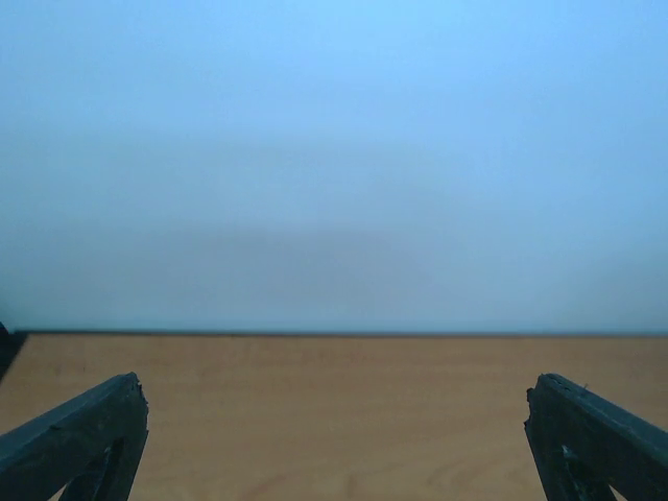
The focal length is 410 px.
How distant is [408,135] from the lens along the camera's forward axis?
39.9 cm

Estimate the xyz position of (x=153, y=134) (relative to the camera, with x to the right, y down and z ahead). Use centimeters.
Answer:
(-16.8, -11.2, 38.7)

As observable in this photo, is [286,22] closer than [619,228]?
Yes

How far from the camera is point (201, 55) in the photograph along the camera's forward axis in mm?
342

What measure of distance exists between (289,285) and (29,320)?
0.37 m

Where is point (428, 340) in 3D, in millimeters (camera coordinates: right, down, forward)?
(143, 130, 597)

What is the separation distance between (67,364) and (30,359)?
0.05 meters

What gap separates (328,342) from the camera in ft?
1.91

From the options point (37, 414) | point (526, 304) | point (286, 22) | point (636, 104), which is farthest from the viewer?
point (526, 304)

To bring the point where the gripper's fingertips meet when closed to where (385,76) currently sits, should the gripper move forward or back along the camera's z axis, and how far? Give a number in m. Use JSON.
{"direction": "forward", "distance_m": 0.265}

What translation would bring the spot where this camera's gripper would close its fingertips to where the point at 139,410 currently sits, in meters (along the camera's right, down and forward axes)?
(-0.047, 0.003, 0.001)

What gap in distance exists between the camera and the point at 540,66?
0.36m

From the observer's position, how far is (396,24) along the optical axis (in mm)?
331

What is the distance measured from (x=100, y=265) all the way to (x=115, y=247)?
0.130 feet

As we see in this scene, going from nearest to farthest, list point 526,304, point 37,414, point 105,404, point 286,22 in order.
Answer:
point 105,404, point 286,22, point 37,414, point 526,304

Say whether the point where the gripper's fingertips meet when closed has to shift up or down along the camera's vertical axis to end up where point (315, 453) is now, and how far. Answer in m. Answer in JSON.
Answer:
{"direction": "down", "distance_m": 0.195}

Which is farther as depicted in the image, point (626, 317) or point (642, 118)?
point (626, 317)

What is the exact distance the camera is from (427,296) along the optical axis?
56.2cm

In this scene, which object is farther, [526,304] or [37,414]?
[526,304]

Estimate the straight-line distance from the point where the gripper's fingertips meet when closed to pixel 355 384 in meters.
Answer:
0.46

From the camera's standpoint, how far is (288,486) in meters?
0.43

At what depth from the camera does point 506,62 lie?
35.5 centimetres

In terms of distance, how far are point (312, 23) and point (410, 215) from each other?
0.23 m

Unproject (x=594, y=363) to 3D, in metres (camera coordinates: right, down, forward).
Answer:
(0.386, 0.164, 0.591)

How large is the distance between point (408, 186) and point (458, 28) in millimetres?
156

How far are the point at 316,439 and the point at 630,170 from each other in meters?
0.46

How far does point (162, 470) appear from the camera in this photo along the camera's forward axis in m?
0.44
